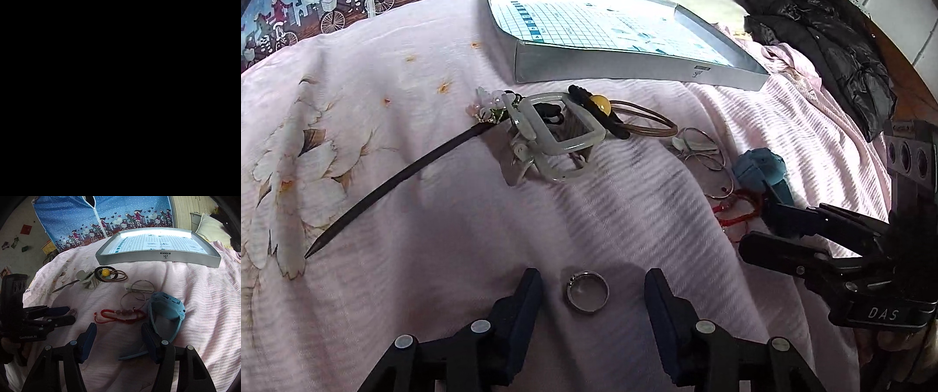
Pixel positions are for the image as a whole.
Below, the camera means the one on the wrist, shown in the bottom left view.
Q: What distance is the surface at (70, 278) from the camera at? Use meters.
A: 0.265 meters
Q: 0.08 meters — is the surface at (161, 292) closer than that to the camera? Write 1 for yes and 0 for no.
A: 0
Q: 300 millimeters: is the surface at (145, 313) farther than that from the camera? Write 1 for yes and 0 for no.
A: 0
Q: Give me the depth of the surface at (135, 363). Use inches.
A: 3.5 inches
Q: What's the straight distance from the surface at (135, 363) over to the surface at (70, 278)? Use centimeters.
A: 28.9 centimeters
